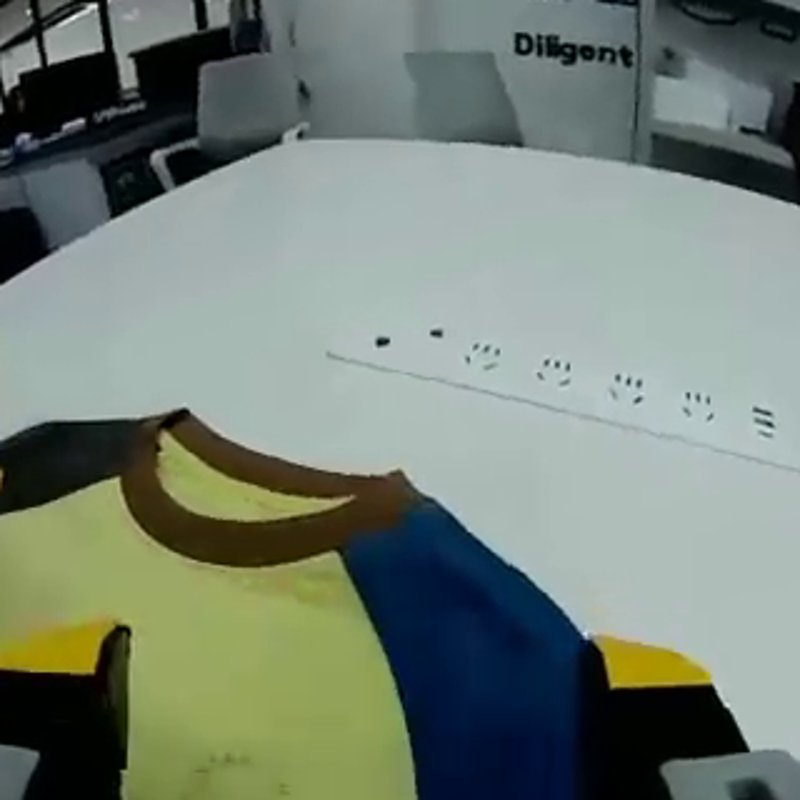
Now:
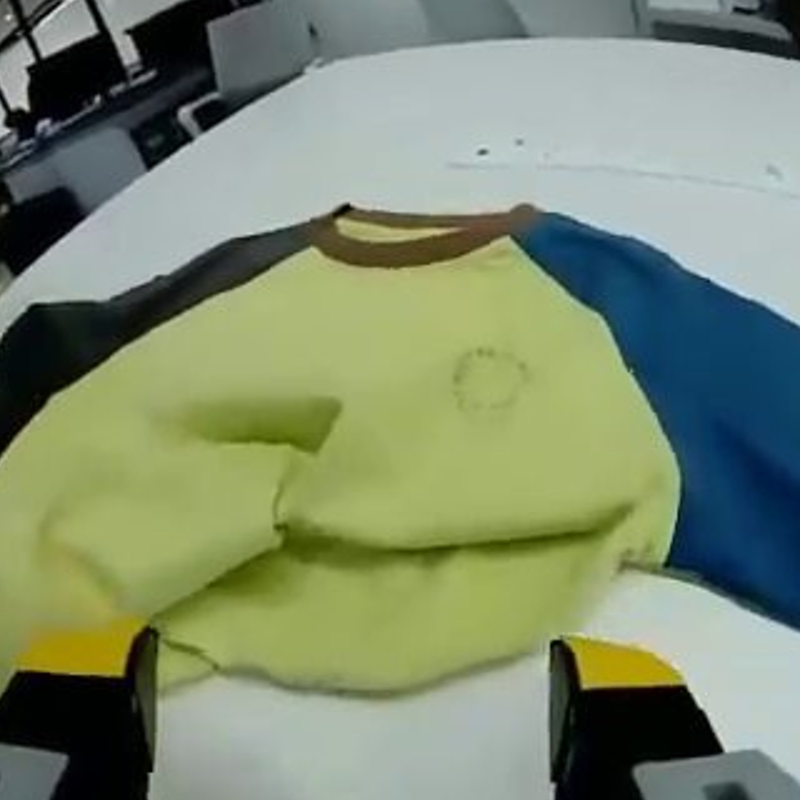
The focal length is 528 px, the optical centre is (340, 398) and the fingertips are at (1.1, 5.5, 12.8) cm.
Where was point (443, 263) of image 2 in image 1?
[250, 572]
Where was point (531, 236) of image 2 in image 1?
[369, 553]
